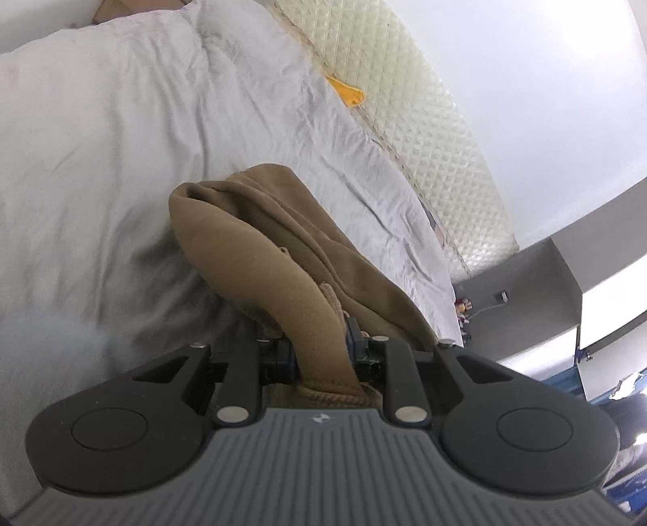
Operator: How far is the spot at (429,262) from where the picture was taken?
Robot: Around 125.9 cm.
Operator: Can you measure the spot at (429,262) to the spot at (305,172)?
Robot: Looks like 72.2 cm.
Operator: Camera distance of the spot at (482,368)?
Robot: I'd estimate 8.2 cm.
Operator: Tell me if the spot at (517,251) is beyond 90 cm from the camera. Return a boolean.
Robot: True
